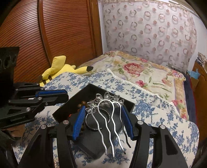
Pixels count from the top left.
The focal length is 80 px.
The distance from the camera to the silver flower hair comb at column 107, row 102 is 124 millimetres.
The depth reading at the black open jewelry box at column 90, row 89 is 213 millimetres.
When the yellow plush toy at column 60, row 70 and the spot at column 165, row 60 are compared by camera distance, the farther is the spot at column 165, row 60.
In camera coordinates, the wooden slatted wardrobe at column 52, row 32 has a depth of 543 millimetres.
